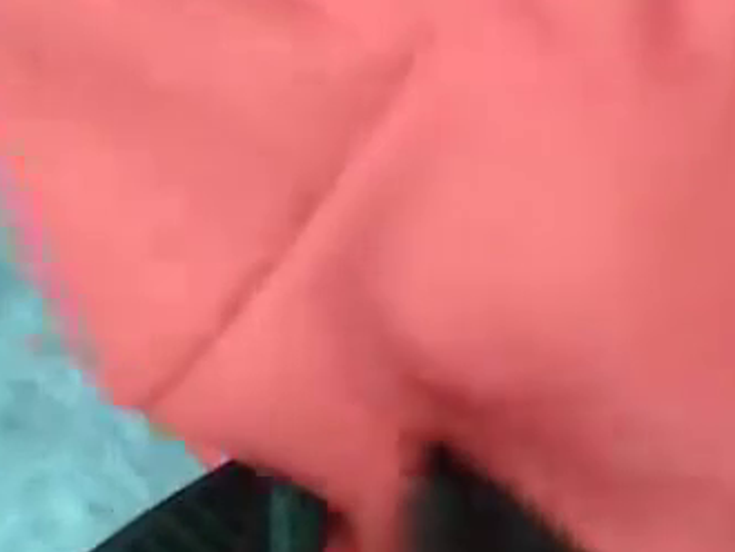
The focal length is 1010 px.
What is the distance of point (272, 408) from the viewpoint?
5.04 inches

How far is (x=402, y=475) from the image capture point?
131 millimetres

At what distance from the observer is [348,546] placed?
13.4 centimetres

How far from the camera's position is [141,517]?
0.112m

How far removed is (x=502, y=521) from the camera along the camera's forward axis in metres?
0.115

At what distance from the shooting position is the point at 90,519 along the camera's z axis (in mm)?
149

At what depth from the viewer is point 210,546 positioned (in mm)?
108

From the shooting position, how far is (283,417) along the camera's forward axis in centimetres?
12.8

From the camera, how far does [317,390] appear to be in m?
0.127
